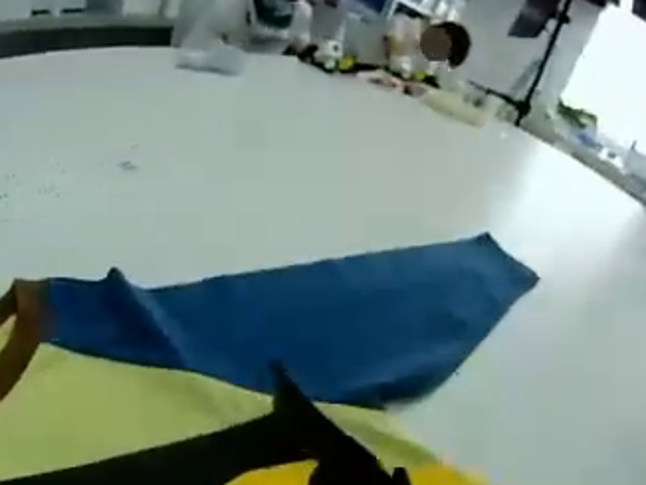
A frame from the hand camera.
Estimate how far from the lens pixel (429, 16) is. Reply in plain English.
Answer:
The distance from the camera to pixel (429, 16) is 145.8 in.
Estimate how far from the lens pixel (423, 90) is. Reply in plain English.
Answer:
The distance from the camera to pixel (423, 90) is 52.2 in.
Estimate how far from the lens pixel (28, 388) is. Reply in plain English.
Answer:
The distance from the camera to pixel (28, 388) is 6.0 in.
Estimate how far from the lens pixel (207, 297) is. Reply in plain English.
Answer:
The distance from the camera to pixel (207, 297) is 9.6 in.
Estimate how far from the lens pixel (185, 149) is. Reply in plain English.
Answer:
The distance from the camera to pixel (185, 149) is 16.7 in.
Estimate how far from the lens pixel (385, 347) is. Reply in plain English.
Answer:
The distance from the camera to pixel (385, 347) is 9.8 in.
